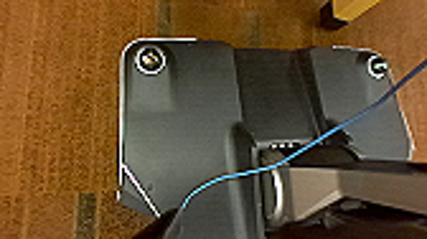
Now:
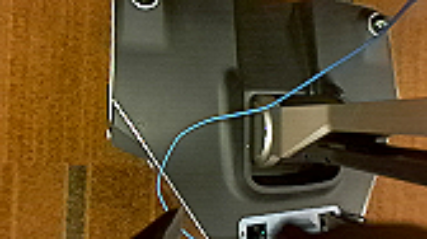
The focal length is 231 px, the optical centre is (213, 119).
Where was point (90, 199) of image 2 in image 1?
[99, 229]
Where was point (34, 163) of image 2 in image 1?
[44, 193]
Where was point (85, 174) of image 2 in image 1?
[94, 202]
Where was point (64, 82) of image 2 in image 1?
[77, 113]
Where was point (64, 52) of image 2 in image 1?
[78, 84]
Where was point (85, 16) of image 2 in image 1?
[98, 50]
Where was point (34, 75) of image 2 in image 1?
[49, 106]
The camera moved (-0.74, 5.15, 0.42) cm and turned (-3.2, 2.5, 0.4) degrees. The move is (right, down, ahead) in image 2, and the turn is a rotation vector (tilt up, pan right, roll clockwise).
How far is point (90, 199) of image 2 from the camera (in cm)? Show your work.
Match in image 1: (99, 229)
Lens distortion: small
With the camera's turn undone = (99, 229) rotated by (3.2, -2.5, -0.4) degrees = (90, 217)
Shift in y = 217 - 199 = 18 px
Pixels from centre = 217 - 119 = 98 px
Depth = (focal length * move down - pixels from centre * move ahead) / shift = (231 * 5.15 - 98 * 0.42) / 18 = (1189.65 - 41.16) / 18 = 1148.49 / 18 = 63.8 cm
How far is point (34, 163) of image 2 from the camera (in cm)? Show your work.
Match in image 1: (44, 193)
Lens distortion: small
With the camera's turn undone = (44, 193) rotated by (3.2, -2.5, -0.4) degrees = (32, 182)
Shift in y = 182 - 163 = 19 px
Pixels from centre = 182 - 119 = 63 px
Depth = (focal length * move down - pixels from centre * move ahead) / shift = (231 * 5.15 - 63 * 0.42) / 19 = (1189.65 - 26.46) / 19 = 1163.19 / 19 = 61.2 cm
